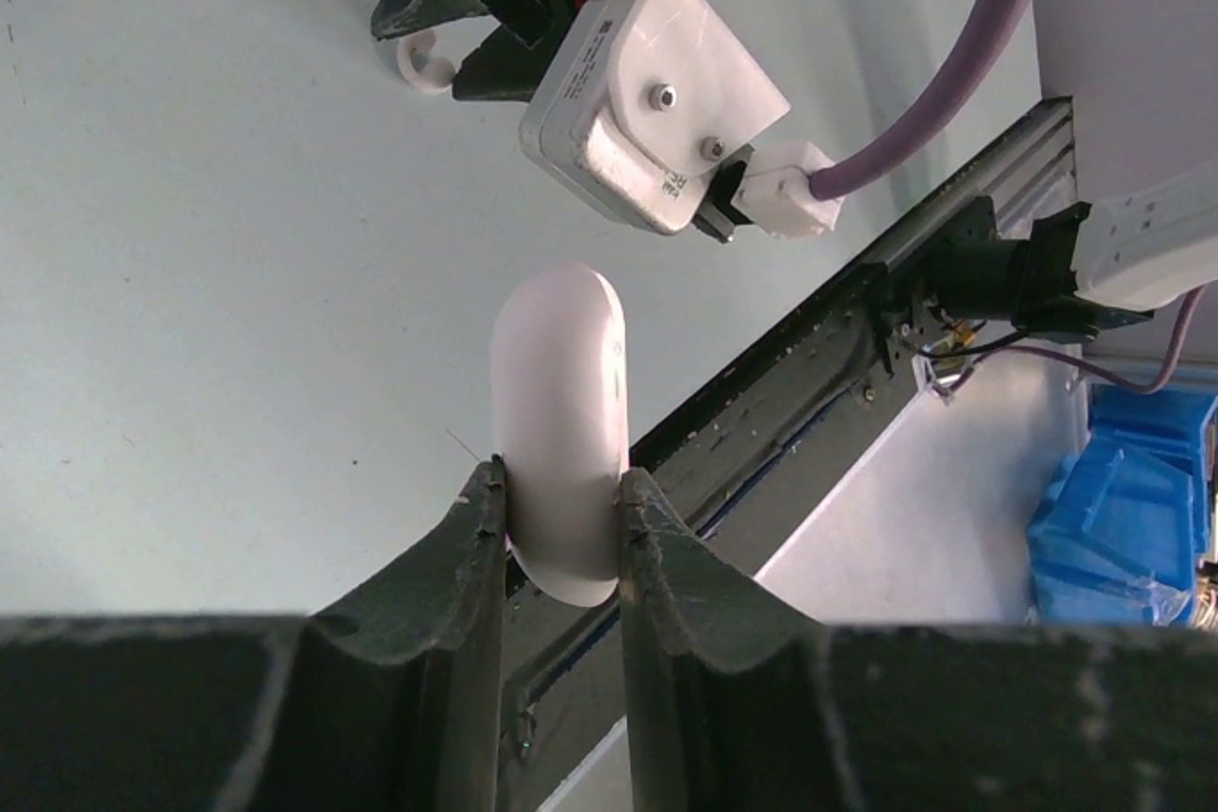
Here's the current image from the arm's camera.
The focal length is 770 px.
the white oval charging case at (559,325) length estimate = 0.06 meters
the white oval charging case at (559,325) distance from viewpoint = 0.14 meters
